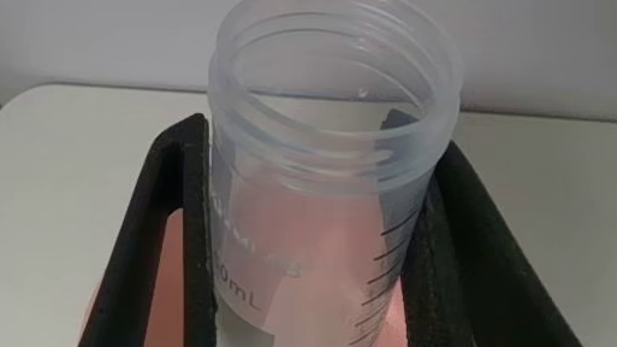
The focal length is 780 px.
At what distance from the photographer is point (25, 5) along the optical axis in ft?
1.056

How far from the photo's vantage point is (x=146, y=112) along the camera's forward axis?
0.376 m

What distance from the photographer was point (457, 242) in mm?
105

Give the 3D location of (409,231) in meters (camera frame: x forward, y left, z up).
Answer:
(0.112, -0.014, -0.008)

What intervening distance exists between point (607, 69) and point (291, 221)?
258 millimetres

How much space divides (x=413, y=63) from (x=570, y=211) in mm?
248

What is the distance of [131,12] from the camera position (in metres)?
0.321

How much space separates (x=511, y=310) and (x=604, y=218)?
271 mm

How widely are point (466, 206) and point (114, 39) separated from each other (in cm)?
26.8

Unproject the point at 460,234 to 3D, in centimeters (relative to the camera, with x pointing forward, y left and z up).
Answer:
(10.5, -2.0, -0.8)

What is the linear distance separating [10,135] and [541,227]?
0.831ft

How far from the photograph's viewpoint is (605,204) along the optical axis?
1.137 feet

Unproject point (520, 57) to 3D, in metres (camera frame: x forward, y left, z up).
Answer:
(0.325, -0.085, 0.047)

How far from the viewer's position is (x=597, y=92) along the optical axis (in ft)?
1.122

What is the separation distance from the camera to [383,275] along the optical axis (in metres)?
0.115

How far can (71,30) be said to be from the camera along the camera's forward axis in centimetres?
33.9

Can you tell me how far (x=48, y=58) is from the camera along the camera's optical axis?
1.185ft
